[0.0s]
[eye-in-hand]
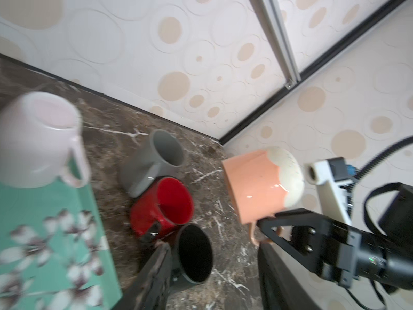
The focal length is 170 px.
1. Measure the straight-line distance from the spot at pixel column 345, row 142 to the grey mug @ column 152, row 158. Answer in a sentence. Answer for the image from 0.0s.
Taking depth into account, the spot at pixel column 345, row 142 and the grey mug @ column 152, row 158 are 70.6 cm apart.
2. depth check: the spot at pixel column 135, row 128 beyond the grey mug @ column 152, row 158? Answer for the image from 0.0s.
Yes.
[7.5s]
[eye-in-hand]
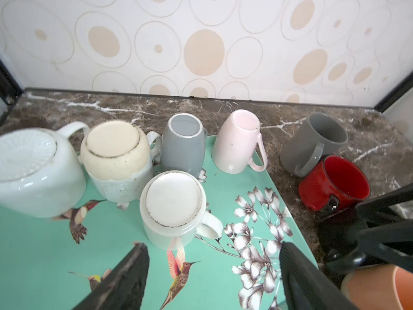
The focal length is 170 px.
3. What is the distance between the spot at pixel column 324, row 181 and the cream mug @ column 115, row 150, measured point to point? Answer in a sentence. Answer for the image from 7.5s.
A string stretched from the spot at pixel column 324, row 181 to the cream mug @ column 115, row 150 would measure 32.9 cm.
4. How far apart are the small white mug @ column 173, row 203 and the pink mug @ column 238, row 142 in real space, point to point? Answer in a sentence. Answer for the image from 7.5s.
The estimated distance from the pink mug @ column 238, row 142 to the small white mug @ column 173, row 203 is 14.8 cm.
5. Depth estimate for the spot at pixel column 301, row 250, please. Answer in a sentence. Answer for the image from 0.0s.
Along the camera's viewing axis, the spot at pixel column 301, row 250 is 22.6 cm out.
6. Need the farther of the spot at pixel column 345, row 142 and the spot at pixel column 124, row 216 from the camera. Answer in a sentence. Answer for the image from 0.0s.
Seen from the camera, of the spot at pixel column 345, row 142 and the spot at pixel column 124, row 216 the further one is the spot at pixel column 345, row 142.
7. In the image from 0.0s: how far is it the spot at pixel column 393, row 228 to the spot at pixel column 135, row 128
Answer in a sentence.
From the spot at pixel column 393, row 228 to the spot at pixel column 135, row 128 it is 51.5 cm.
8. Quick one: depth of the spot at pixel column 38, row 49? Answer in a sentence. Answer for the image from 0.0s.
The camera depth at the spot at pixel column 38, row 49 is 35.4 cm.
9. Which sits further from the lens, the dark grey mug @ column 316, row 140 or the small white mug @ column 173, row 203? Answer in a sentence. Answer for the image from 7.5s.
Between the small white mug @ column 173, row 203 and the dark grey mug @ column 316, row 140, the one lying at greater depth is the dark grey mug.
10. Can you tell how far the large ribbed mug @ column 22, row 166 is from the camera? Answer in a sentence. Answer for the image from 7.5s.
Looking through the camera, the large ribbed mug @ column 22, row 166 is about 20.4 cm away.
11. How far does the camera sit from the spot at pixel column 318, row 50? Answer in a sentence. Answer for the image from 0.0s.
The camera depth at the spot at pixel column 318, row 50 is 66.2 cm.
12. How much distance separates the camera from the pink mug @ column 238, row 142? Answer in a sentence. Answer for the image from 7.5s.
The pink mug @ column 238, row 142 appears at a camera distance of 29.6 cm.
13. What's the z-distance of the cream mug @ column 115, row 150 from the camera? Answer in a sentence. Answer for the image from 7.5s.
The image puts the cream mug @ column 115, row 150 at a depth of 22.9 cm.
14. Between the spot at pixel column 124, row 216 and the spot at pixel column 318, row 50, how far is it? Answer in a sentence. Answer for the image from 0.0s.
Measured point to point, the spot at pixel column 318, row 50 and the spot at pixel column 124, row 216 are 83.8 cm apart.
